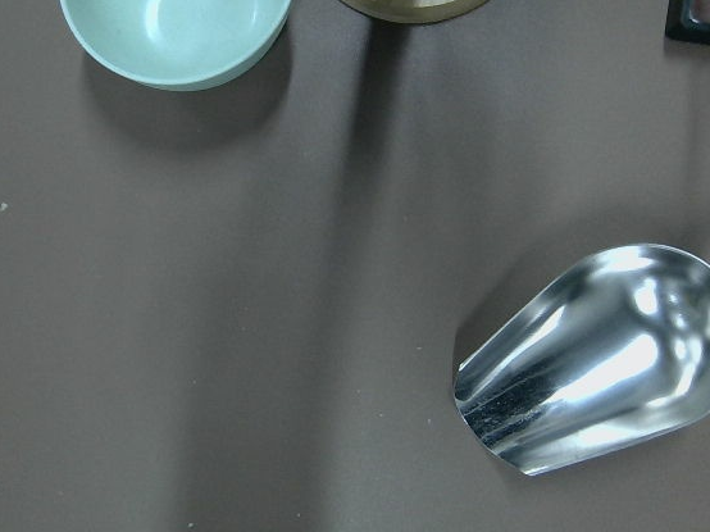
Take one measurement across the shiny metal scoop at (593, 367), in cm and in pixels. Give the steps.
Physical span: about 9.7 cm
Endpoints: (562, 273), (621, 449)
Span in pixels = sqrt((621 - 562)^2 + (449 - 273)^2) = 186 px
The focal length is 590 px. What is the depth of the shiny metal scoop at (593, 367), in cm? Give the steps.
Depth = focal length * physical span / span in pixels = 590 * 9.7 / 186 = 30.8 cm
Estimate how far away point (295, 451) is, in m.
0.35
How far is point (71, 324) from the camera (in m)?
0.37
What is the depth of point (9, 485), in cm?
36.1
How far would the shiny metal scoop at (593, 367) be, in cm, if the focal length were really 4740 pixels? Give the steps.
Depth = focal length * physical span / span in pixels = 4740 * 9.7 / 186 = 247.2 cm
